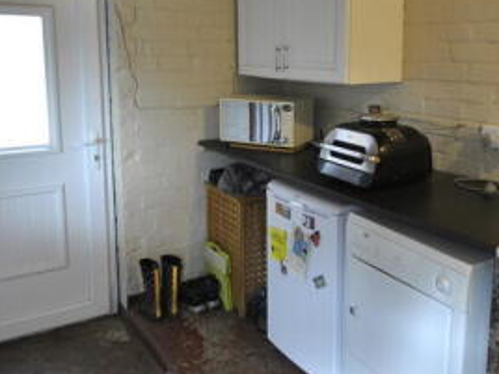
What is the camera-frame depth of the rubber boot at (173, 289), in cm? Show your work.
Edges: (171, 253), (173, 316)
True size across the line of sight ≈ 35.3 cm
Size in the image = √((173 - 171)² + (316 - 253)²) = 63 px
Focal length ≈ 510 px
Depth = focal length × true size / size in the image = 510 × 35.3 / 63 = 285.8 cm
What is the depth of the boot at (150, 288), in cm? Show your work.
Edges: (148, 257), (159, 318)
True size across the line of sight ≈ 34.5 cm
Size in the image = √((159 - 148)² + (318 - 257)²) = 62 px
Depth = focal length × true size / size in the image = 510 × 34.5 / 62 = 283.8 cm
